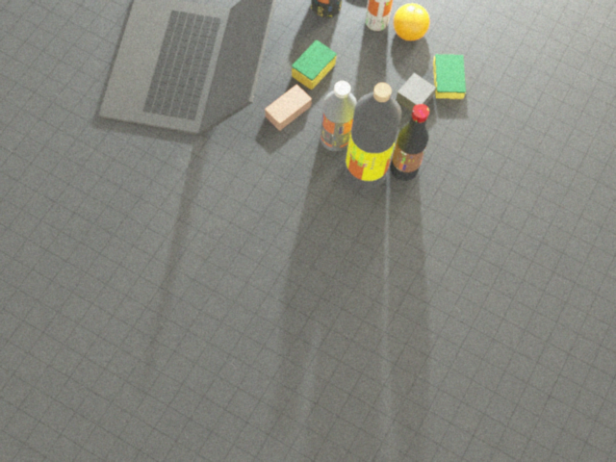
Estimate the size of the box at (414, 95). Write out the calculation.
Real span ≈ 6.9 cm
Edges: (407, 107), (424, 80)
Apparent span = √((424 - 407)² + (107 - 80)²) = 32 px
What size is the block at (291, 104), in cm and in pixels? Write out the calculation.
Real span ≈ 9.6 cm
Edges: (270, 121), (305, 94)
Apparent span = √((305 - 270)² + (121 - 94)²) = 44 px
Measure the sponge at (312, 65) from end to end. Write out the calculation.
Real span ≈ 9.5 cm
Edges: (299, 80), (329, 48)
Apparent span = √((329 - 299)² + (80 - 48)²) = 44 px
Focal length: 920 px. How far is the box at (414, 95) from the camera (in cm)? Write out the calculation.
Depth = focal length · real span / apparent span = 920 · 6.9 / 32 = 198.4 cm
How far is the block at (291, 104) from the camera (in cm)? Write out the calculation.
Depth = focal length · real span / apparent span = 920 · 9.6 / 44 = 200.7 cm
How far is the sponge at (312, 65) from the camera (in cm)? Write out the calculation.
Depth = focal length · real span / apparent span = 920 · 9.5 / 44 = 198.6 cm
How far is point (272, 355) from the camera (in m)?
1.752
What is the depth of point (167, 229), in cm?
184.7
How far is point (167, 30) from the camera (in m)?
2.022
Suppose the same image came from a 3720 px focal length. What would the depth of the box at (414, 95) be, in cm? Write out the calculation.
Depth = focal length · real span / apparent span = 3720 · 6.9 / 32 = 802.1 cm
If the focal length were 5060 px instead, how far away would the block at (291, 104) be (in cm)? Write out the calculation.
Depth = focal length · real span / apparent span = 5060 · 9.6 / 44 = 1104.0 cm
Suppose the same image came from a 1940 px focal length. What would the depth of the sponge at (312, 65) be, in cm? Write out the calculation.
Depth = focal length · real span / apparent span = 1940 · 9.5 / 44 = 418.9 cm
